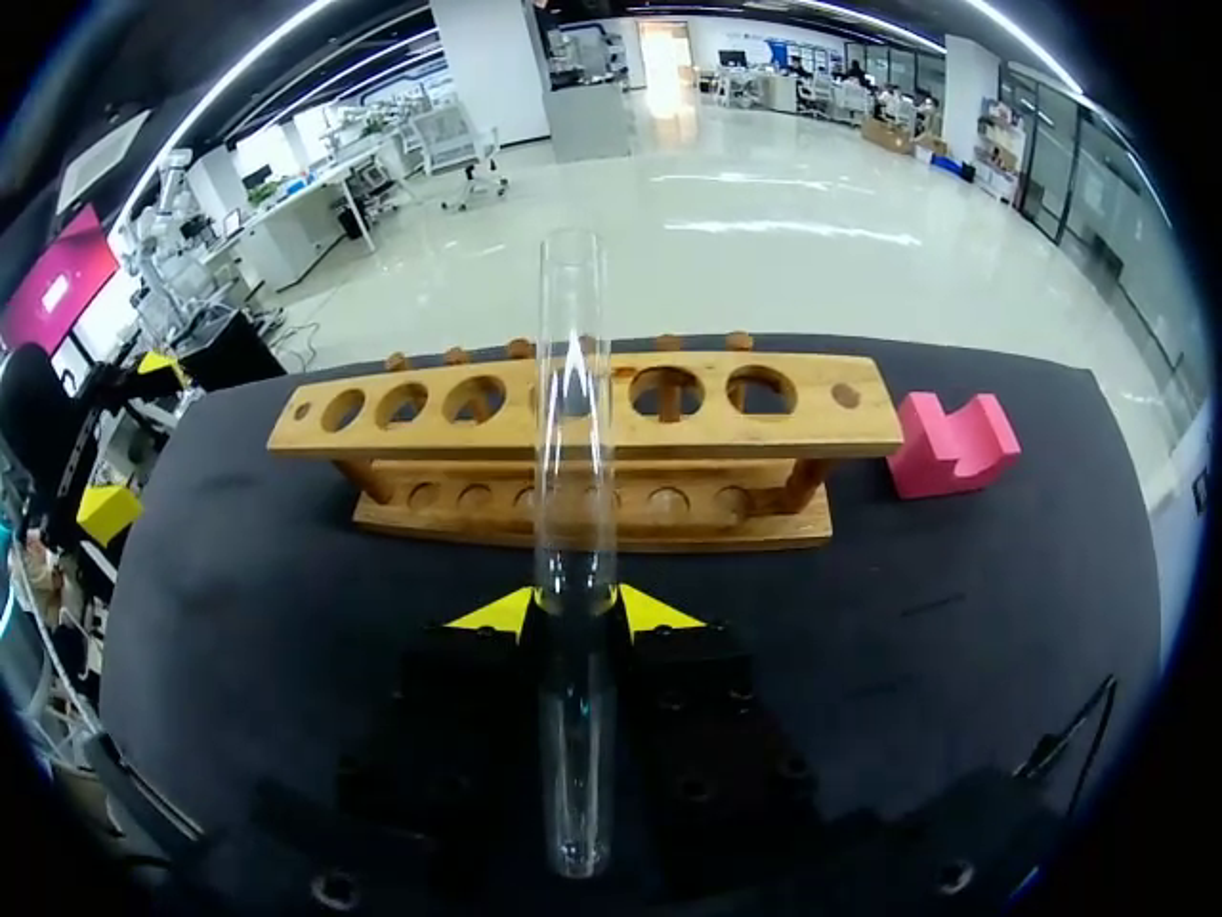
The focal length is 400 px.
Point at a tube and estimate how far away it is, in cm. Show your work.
Position in the image: (575, 476)
Edges: (535, 554), (613, 554)
Apparent span = 613 - 535 = 78 px
True span ≈ 1.9 cm
Depth = focal length · true span / apparent span = 400 · 1.9 / 78 = 9.7 cm
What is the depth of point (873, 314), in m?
1.43
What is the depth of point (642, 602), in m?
0.10
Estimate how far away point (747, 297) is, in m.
1.57
